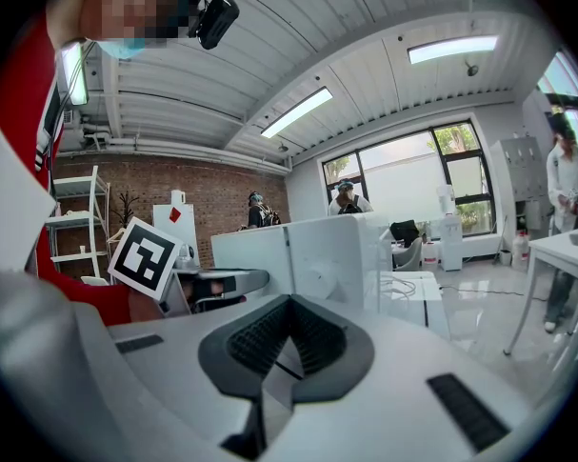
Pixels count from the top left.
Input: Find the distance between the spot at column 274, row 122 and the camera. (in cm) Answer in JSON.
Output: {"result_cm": 171.6}
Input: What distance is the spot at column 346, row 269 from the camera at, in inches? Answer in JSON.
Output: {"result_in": 5.4}
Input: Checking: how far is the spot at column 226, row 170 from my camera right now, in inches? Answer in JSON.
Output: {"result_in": 105.8}
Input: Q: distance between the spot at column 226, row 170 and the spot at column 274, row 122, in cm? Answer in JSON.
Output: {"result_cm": 148.8}
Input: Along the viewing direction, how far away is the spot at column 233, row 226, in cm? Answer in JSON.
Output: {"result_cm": 277.8}
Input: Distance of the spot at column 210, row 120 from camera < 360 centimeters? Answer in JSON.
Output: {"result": true}
